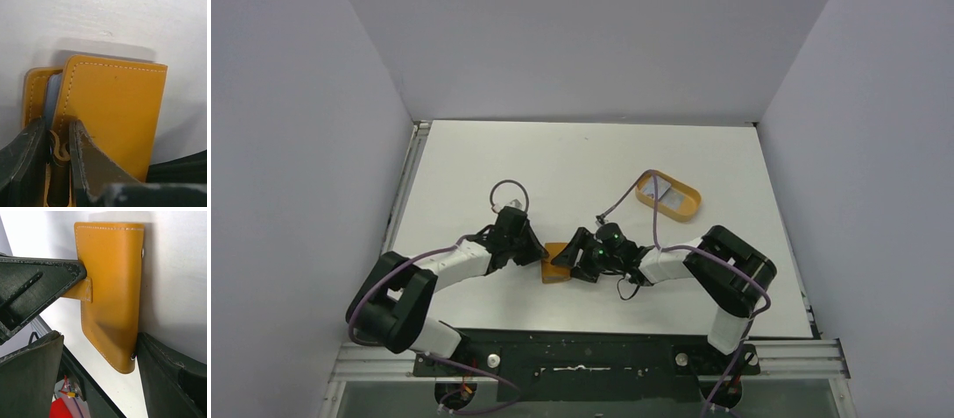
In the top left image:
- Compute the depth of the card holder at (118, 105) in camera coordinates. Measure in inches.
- 6.2 in
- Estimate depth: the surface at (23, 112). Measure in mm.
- 142 mm
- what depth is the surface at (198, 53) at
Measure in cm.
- 20.7 cm
